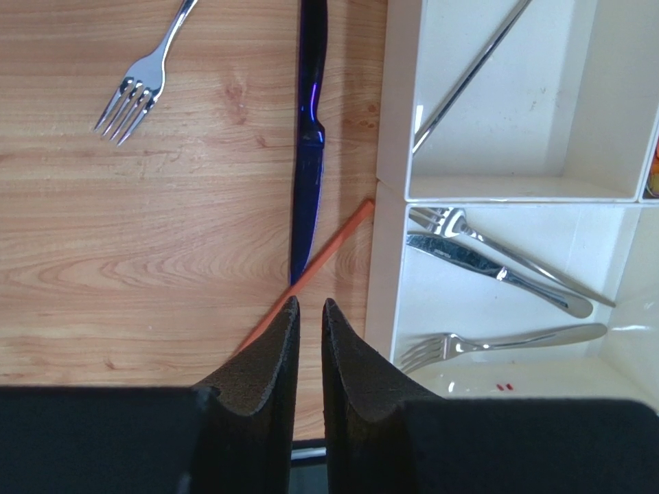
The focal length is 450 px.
how far is it the orange chopstick @ column 318, row 263 to the blue knife @ column 311, row 145
No need to be exact.
=> Going straight from the orange chopstick @ column 318, row 263 to the blue knife @ column 311, row 145 covers 87 mm.
Given the spot at column 70, row 203 and the spot at column 551, row 368, return the one farther from the camera.
=> Seen from the camera, of the spot at column 70, row 203 and the spot at column 551, row 368 the further one is the spot at column 551, row 368.
Guess how far the blue knife @ column 311, row 145 is from the lens. No need to be exact.
=> From where the picture was taken, the blue knife @ column 311, row 145 is about 305 mm away.
Of the spot at column 461, row 141 and the spot at column 485, row 436, is the latter farther from the camera?
=> No
If I'm looking through this camera, how far away is the orange chopstick @ column 318, row 263? No need to be exact.
=> Looking through the camera, the orange chopstick @ column 318, row 263 is about 334 mm away.
Estimate how far from the lens the spot at column 304, row 252 is. No need to be exact.
=> The estimated depth of the spot at column 304, row 252 from the camera is 332 mm.
Less than 170 mm from the camera: is that where the spot at column 272, row 120 is?
=> No
